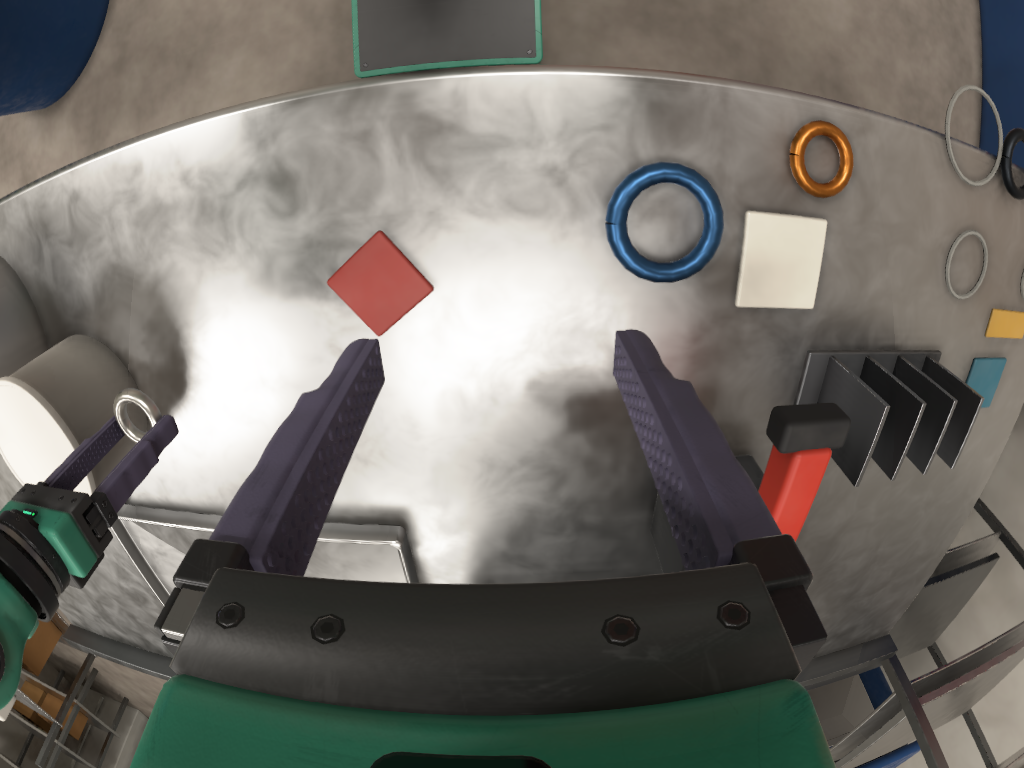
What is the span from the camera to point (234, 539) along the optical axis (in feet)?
0.26

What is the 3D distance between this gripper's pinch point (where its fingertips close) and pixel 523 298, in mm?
255

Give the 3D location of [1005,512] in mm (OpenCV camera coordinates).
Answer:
(2665, 694, 1602)

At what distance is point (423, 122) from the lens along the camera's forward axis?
341mm

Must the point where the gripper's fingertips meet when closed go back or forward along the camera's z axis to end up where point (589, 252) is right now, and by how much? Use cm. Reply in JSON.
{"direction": "forward", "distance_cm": 22.6}

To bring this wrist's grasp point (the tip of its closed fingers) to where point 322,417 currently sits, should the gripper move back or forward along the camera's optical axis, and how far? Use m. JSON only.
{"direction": "back", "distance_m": 0.048}

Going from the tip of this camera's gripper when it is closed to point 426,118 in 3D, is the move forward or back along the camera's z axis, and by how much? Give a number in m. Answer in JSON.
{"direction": "forward", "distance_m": 0.172}

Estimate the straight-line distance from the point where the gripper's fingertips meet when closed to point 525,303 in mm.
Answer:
256

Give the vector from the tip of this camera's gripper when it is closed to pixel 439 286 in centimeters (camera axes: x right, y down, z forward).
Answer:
(-5.7, -7.3, 24.0)

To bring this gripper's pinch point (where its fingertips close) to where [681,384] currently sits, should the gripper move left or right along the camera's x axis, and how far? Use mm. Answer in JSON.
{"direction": "right", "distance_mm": 51}

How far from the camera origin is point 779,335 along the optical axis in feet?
1.41

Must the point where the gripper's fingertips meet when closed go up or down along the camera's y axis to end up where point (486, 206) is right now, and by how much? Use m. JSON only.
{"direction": "up", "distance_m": 0.133}

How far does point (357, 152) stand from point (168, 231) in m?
0.21

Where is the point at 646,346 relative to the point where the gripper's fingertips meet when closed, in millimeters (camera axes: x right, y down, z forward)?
(47, -2, -19)

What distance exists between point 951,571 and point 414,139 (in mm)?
1906

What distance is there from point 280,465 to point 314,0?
1.40 m

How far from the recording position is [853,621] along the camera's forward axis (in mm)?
711

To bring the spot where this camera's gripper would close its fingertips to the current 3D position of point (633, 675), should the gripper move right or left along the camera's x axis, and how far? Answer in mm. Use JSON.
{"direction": "right", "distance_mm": 19}

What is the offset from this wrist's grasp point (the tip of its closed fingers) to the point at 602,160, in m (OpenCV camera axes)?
(0.077, -0.168, 0.189)

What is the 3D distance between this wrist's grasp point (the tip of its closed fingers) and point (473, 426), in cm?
31.4
